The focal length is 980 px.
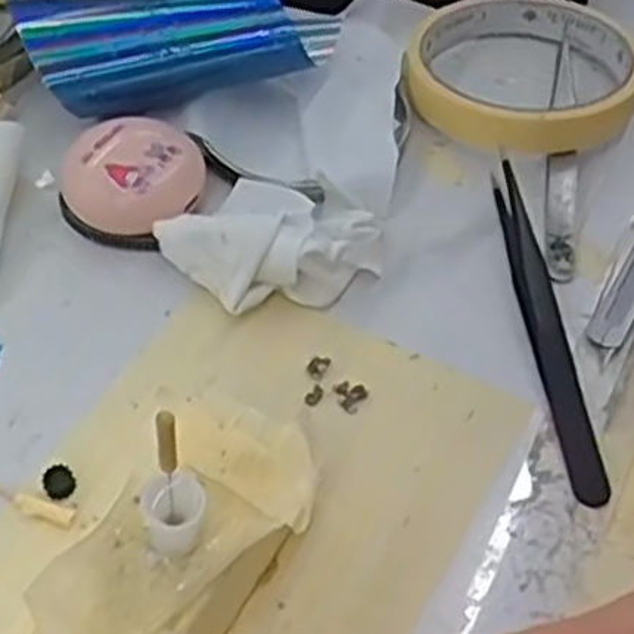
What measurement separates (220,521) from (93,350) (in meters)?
0.095

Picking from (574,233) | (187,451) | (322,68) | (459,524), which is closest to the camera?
(187,451)

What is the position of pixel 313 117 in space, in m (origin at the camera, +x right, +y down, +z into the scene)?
(-0.001, -0.075, 0.369)

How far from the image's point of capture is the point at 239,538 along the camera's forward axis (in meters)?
0.232

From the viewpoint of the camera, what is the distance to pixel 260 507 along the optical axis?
0.237 metres

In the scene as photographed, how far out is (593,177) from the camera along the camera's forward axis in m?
0.367

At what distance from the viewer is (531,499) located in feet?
0.920

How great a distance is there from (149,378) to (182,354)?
13 millimetres

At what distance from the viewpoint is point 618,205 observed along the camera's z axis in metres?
0.359

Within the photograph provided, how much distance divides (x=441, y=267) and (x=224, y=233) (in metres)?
0.077

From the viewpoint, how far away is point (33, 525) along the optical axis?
26.5 cm

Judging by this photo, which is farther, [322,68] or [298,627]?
[322,68]

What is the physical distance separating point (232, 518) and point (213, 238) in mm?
106

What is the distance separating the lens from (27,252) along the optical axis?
1.083 feet

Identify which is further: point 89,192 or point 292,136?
point 292,136

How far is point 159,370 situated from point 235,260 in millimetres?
42

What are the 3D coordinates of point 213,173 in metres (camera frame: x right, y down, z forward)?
(-0.038, -0.052, 0.355)

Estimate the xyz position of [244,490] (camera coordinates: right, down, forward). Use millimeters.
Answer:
(-18, 42, 240)

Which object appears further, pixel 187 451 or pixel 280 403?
pixel 280 403

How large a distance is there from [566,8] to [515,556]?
23.8 centimetres

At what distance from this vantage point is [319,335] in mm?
310

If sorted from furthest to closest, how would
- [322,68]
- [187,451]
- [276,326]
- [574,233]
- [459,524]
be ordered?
[322,68] → [574,233] → [276,326] → [459,524] → [187,451]

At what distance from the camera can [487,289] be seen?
0.328 m
